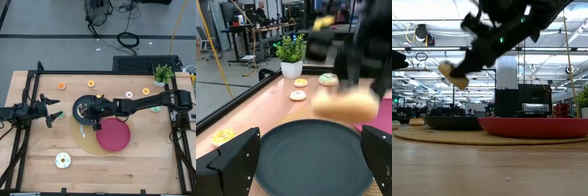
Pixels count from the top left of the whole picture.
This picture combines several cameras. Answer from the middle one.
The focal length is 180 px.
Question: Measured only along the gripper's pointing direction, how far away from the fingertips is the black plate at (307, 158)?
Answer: 6.0 inches.

